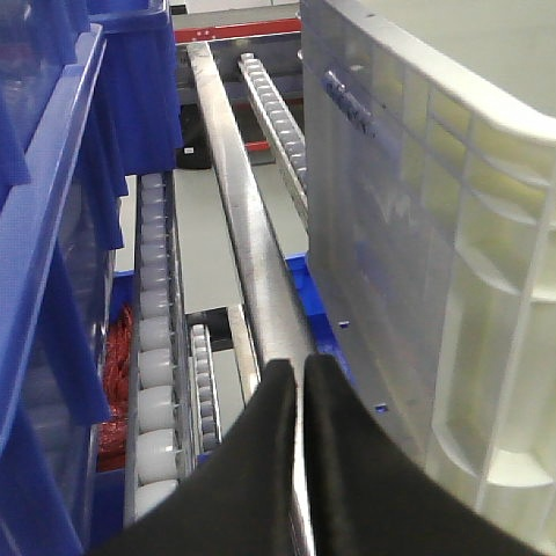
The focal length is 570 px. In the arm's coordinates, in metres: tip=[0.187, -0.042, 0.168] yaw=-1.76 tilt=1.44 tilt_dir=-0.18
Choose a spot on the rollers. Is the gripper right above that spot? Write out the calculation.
Rollers: at (158, 382)
Where the gripper would land: (307, 491)
Error right in the picture ~ -0.102 m
Error up in the picture ~ 0.205 m
Picture right, in the arm's axes = (cos(yaw), sin(yaw)) = (cos(-1.76), sin(-1.76)) = (-0.188, -0.982)
Picture up, in the arm's axes = (-sin(yaw), cos(yaw)) = (0.982, -0.188)
Move = error right * picture right + error up * picture up = -0.102 * (-0.188, -0.982) + 0.205 * (0.982, -0.188) = (0.220, 0.062) m
Target = tip + move = (0.187, -0.042) + (0.220, 0.062) = (0.407, 0.020) m
Length of the move = sqrt(0.220**2 + 0.062**2) = 0.229 m
Lined up (within 0.02 m)? 0.229 >= 0.02, so no
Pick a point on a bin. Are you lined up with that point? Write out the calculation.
Bin: at (499, 255)
Where the gripper would land: (307, 491)
Error right in the picture ~ 0.068 m
Error up in the picture ~ 0.076 m
Picture right, in the arm's axes = (cos(yaw), sin(yaw)) = (cos(-1.76), sin(-1.76)) = (-0.188, -0.982)
Picture up, in the arm's axes = (-sin(yaw), cos(yaw)) = (0.982, -0.188)
Move = error right * picture right + error up * picture up = 0.068 * (-0.188, -0.982) + 0.076 * (0.982, -0.188) = (0.062, -0.081) m
Target = tip + move = (0.187, -0.042) + (0.062, -0.081) = (0.249, -0.123) m
Length of the move = sqrt(0.062**2 + (-0.081)**2) = 0.102 m
Lined up (within 0.02 m)? 0.102 >= 0.02, so no
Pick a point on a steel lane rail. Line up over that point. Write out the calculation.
Steel lane rail: at (248, 232)
Where the gripper would land: (307, 491)
Error right in the picture ~ -0.044 m
Error up in the picture ~ 0.319 m
Picture right, in the arm's axes = (cos(yaw), sin(yaw)) = (cos(-1.76), sin(-1.76)) = (-0.188, -0.982)
Picture up, in the arm's axes = (-sin(yaw), cos(yaw)) = (0.982, -0.188)
Move = error right * picture right + error up * picture up = -0.044 * (-0.188, -0.982) + 0.319 * (0.982, -0.188) = (0.322, -0.017) m
Target = tip + move = (0.187, -0.042) + (0.322, -0.017) = (0.509, -0.059) m
Length of the move = sqrt(0.322**2 + (-0.017)**2) = 0.322 m
Lined up already (within 0.02 m)? 0.322 >= 0.02, so no
